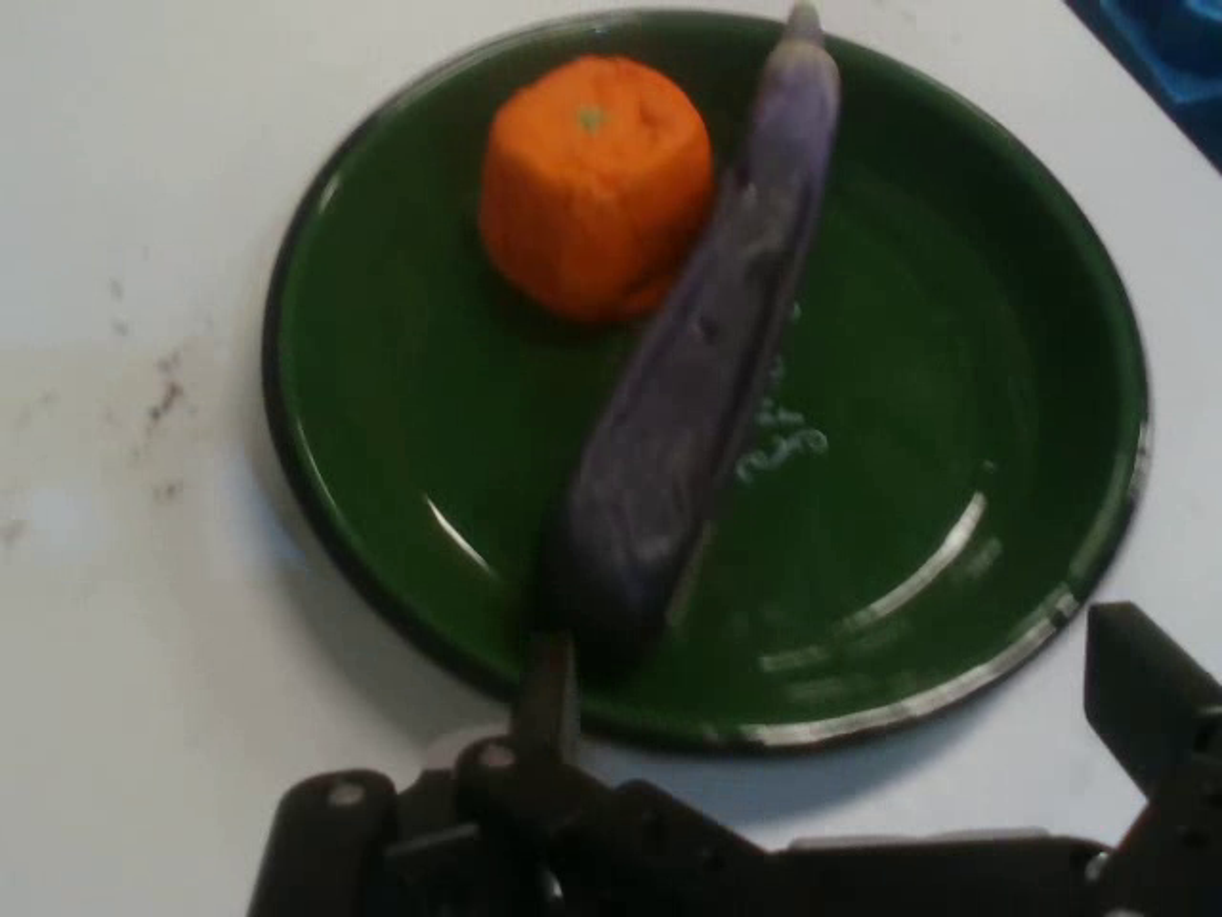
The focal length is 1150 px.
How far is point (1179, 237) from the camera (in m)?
0.361
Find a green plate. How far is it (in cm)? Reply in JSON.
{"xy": [955, 383], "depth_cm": 32.4}
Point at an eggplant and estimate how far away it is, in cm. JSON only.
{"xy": [697, 383], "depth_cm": 26.9}
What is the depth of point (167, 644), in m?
0.271
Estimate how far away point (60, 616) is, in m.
0.272
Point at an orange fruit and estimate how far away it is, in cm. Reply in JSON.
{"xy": [594, 182], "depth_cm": 28.6}
